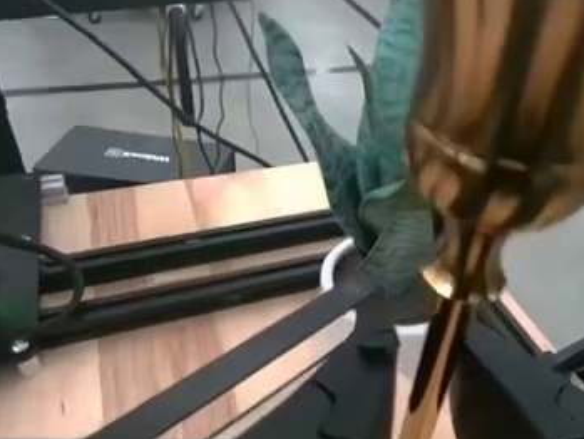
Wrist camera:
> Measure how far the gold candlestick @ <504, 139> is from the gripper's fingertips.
Around 5.3 cm, I'd say.
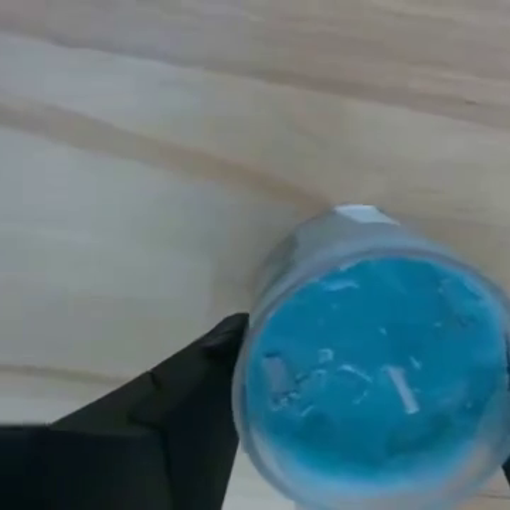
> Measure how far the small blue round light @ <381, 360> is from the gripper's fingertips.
Around 3.2 cm, I'd say.
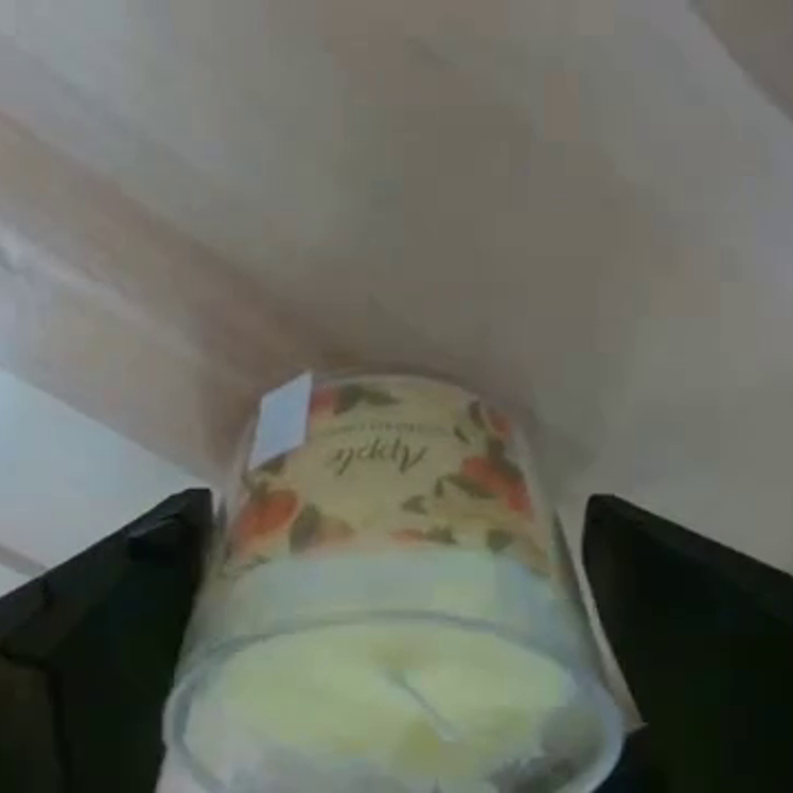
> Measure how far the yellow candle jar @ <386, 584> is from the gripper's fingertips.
Around 3.1 cm, I'd say.
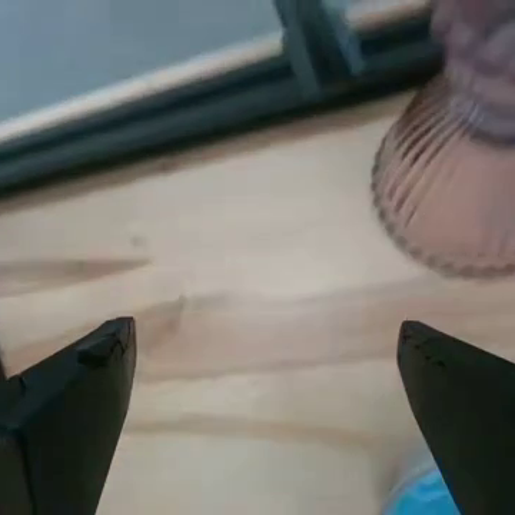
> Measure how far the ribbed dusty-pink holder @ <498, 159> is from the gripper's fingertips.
Around 11.0 cm, I'd say.
